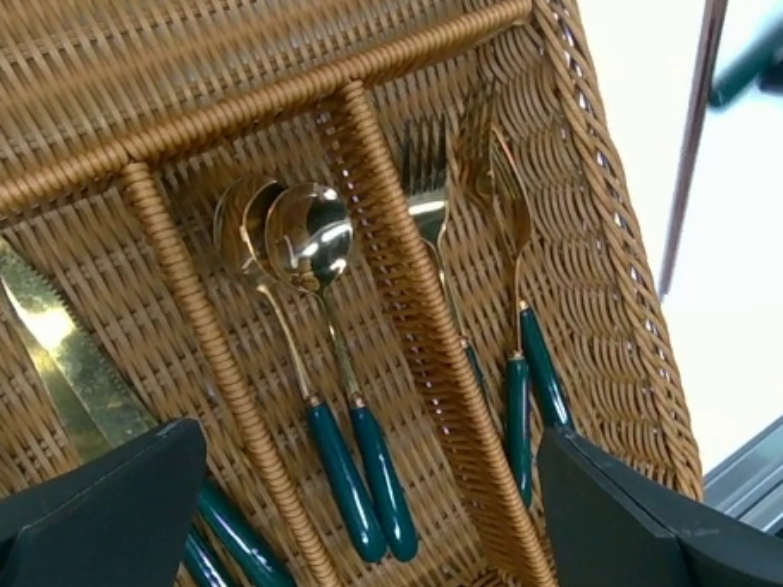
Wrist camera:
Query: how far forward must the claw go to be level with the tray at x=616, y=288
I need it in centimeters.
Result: About 14.7 centimeters along the axis.
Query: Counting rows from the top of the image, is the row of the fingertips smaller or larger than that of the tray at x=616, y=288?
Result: The row number is larger for the fingertips.
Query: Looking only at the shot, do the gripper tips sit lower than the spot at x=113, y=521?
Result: No.
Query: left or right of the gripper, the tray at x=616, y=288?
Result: The tray at x=616, y=288? right.
